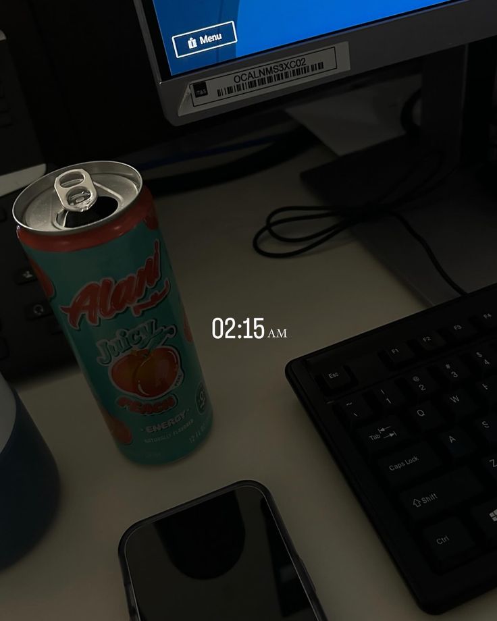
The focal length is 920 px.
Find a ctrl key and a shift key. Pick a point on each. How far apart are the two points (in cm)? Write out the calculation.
Ctrl key: pixel (448, 543), depth ≈ 38.3 cm
Shift key: pixel (441, 494), depth ≈ 39.5 cm
Offset in the image plane ≈ 1.8 cm
Depth offset = 39.5 − 38.3 = 1.2 cm
Total distance = √(offset in the image plane² + depth offset²) = √(1.8² + 1.2²) = 2.2 cm
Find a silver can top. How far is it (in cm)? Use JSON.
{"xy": [77, 198], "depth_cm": 39.1}
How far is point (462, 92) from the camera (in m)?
0.583
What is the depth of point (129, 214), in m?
0.379
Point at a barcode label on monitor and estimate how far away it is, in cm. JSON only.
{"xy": [268, 77], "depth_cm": 47.5}
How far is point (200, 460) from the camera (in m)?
0.455
